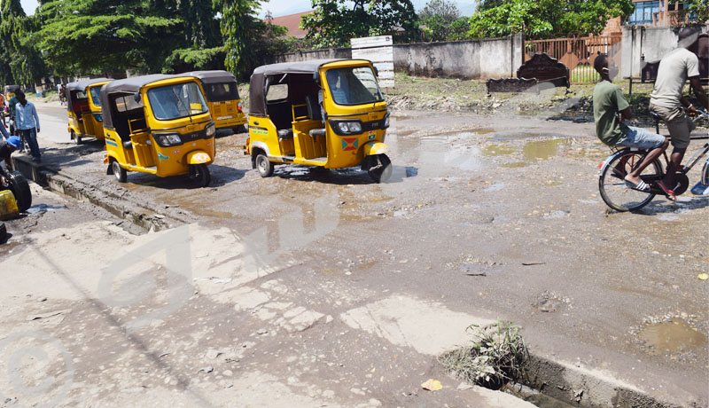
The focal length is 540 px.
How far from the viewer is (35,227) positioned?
9.33 metres

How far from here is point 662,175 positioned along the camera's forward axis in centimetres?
681

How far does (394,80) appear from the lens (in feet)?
83.8

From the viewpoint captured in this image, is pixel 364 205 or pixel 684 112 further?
pixel 364 205

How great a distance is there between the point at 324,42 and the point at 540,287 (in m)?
30.3

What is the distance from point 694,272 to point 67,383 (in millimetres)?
5626

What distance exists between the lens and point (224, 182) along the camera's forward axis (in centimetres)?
1130

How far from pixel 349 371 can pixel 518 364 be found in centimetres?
129

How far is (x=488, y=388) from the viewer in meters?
4.12

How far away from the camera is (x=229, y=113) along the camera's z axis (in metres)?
17.9

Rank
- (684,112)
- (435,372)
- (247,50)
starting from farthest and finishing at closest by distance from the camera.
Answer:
1. (247,50)
2. (684,112)
3. (435,372)

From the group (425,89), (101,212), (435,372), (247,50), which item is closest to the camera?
(435,372)

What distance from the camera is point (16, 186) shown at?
10062 millimetres

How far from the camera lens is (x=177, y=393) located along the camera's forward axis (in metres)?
4.00

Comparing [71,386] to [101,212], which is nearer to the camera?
[71,386]

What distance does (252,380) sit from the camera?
4.11 meters

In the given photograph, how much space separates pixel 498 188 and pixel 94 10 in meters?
30.6

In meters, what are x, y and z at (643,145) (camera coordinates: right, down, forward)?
(3.58, -0.72, 6.72)

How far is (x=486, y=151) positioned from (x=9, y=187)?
31.2ft

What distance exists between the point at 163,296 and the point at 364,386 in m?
2.81

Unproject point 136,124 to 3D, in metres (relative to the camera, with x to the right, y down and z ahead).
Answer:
(-4.81, -1.75, 12.02)

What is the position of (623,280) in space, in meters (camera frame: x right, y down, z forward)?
(2.57, 0.73, 5.18)

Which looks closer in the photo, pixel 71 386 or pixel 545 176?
pixel 71 386
